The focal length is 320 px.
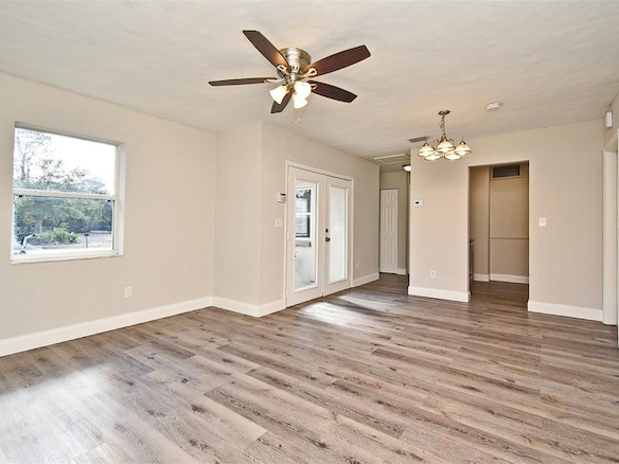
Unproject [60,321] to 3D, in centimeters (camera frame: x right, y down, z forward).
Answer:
(-256, 92, 332)

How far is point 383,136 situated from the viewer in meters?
4.77

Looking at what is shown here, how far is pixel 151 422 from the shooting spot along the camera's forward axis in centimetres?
198

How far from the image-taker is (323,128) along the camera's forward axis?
4469 millimetres

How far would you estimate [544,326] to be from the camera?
3.75m

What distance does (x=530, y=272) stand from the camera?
4490 mm

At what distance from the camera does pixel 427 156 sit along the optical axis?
4.01m

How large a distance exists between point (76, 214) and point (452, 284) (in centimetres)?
524

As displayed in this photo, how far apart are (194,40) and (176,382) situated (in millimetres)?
2596

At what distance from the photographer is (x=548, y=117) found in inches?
152

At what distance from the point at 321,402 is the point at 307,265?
302 centimetres

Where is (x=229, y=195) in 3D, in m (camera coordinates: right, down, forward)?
(-1.15, -0.53, 4.59)

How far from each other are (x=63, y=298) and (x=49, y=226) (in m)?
0.76

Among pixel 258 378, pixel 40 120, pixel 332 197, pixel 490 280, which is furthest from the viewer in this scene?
pixel 490 280

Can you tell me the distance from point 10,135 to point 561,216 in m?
6.35

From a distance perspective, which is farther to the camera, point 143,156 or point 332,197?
point 332,197

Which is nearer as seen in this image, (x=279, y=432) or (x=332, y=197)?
(x=279, y=432)

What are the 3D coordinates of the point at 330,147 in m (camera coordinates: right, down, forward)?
(0.36, -1.45, 5.45)

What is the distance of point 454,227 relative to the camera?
5.09 meters

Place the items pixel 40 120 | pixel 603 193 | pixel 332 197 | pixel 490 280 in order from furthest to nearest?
1. pixel 490 280
2. pixel 332 197
3. pixel 603 193
4. pixel 40 120

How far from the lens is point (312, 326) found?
379 centimetres

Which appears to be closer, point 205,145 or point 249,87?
point 249,87

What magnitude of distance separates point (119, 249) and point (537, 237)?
5.51 m
